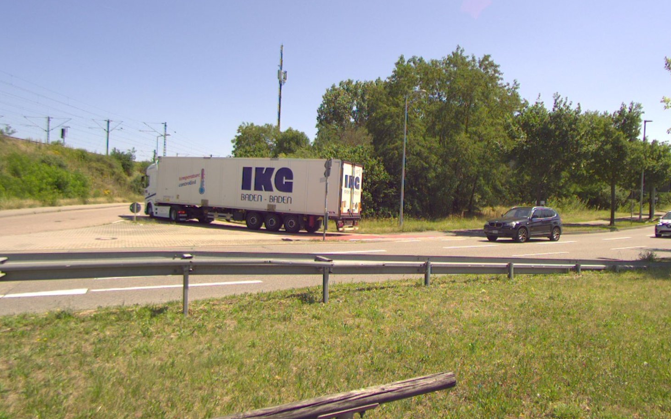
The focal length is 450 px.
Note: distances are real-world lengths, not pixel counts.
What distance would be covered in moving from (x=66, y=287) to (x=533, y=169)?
26.7 metres

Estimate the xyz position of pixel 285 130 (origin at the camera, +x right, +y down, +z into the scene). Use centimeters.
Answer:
(-489, -753, 4533)

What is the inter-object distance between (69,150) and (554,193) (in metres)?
57.7

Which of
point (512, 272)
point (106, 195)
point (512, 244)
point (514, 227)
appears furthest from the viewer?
point (106, 195)

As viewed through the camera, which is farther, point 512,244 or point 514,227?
point 514,227

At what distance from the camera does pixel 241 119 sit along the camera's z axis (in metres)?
53.1

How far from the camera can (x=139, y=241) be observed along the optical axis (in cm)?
1686

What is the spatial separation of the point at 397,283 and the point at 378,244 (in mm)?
9422

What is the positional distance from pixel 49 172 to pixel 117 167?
18434mm

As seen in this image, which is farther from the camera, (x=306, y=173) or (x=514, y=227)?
(x=306, y=173)

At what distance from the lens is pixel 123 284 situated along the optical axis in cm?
838

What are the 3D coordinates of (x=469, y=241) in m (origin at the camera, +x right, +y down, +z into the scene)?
(5.84, 1.31, 19.39)

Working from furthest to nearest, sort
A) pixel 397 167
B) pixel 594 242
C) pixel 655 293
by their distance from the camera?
1. pixel 397 167
2. pixel 594 242
3. pixel 655 293

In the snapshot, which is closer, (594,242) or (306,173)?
(594,242)

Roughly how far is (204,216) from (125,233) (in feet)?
34.5

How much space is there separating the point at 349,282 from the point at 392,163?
2943cm

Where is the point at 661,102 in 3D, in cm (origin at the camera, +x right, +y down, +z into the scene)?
(925, -290, 1242)

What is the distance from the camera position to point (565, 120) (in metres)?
26.4

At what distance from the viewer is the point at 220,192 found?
2726 cm

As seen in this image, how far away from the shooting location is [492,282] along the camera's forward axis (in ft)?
27.0

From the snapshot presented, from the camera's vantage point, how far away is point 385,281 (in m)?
8.13

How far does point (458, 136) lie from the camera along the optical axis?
34711mm

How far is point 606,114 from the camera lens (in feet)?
111
